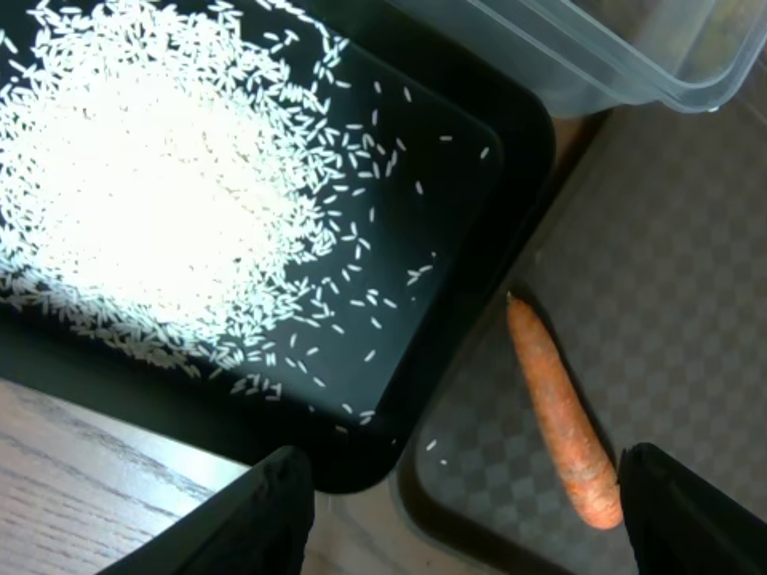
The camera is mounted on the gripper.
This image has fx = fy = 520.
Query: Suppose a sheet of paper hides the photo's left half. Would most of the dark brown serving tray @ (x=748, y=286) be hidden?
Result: no
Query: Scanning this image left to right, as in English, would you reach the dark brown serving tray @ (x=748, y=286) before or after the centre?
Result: after
